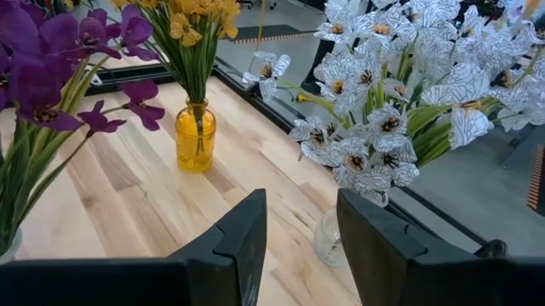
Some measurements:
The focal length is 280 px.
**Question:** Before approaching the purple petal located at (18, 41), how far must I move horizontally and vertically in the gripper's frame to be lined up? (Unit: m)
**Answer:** The in-plane displacement from the gripper axis to the purple petal located at (18, 41) amounts to 0.151 m left and 0.061 m up.

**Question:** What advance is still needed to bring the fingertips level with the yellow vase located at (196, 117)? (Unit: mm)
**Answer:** 341 mm along the approach axis.

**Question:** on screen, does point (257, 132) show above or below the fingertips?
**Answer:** In the shot, point (257, 132) is above the fingertips.

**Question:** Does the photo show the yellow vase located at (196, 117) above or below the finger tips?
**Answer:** In the photo, the yellow vase located at (196, 117) is above the finger tips.

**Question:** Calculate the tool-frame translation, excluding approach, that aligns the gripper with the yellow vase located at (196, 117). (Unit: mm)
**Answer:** The sideways and vertical offset from the gripper's axis to the yellow vase located at (196, 117) is 141 mm left and 45 mm down.

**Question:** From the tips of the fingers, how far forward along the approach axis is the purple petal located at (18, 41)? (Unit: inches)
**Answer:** Close to 2.5 in.

